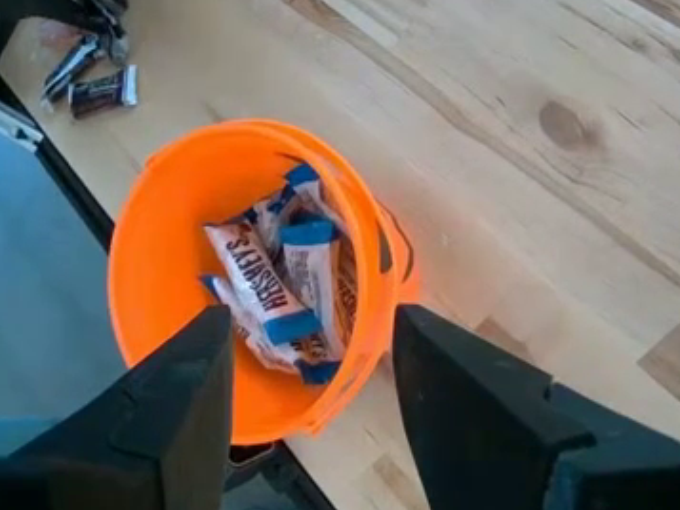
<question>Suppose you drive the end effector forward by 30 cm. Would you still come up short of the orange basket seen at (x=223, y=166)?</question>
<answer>No</answer>
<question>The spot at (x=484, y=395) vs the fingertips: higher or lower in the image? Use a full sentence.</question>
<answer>The spot at (x=484, y=395) is lower in the image.</answer>
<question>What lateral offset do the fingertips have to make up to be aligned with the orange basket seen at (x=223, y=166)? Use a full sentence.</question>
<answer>Lining my fingers up with the orange basket seen at (x=223, y=166) takes a sideways move of 3.2 cm left.</answer>
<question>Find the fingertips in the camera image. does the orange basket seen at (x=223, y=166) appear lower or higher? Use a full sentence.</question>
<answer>In the camera image, the orange basket seen at (x=223, y=166) appears higher than the fingertips.</answer>
